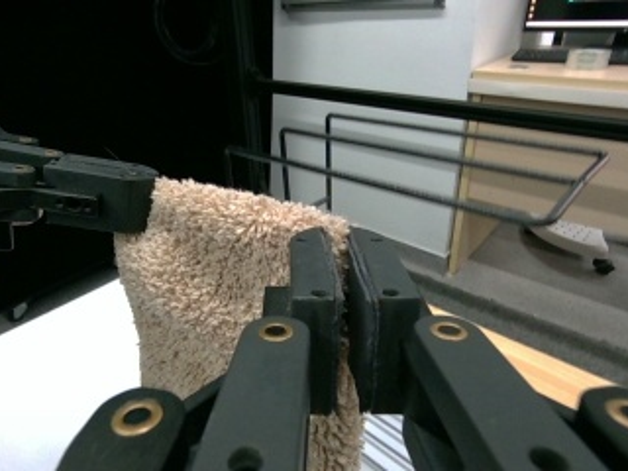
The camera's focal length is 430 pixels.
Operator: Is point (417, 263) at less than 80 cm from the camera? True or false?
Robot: false
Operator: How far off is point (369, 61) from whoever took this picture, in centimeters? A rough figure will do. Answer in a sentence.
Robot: Point (369, 61) is at a depth of 146 cm.
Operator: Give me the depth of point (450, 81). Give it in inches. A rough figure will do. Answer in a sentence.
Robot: In this image, the depth of point (450, 81) is roughly 52 in.
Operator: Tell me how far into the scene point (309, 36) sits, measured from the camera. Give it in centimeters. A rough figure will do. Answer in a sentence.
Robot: Looking through the camera, point (309, 36) is about 158 cm away.
